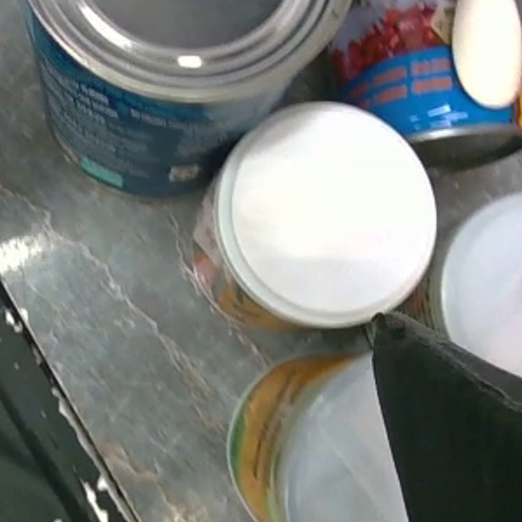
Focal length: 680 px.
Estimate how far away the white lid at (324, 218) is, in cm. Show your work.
Physical size ≈ 6.5 cm
Opposite edges: (241, 282), (413, 151)
Apparent size = √((413 − 241)² + (282 − 151)²) = 216 px
Distance = focal length × physical size / apparent size = 680 × 6.5 / 216 = 20.5 cm
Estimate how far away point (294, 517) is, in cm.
17.4
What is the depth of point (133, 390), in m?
0.26
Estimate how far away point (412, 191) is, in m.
0.20
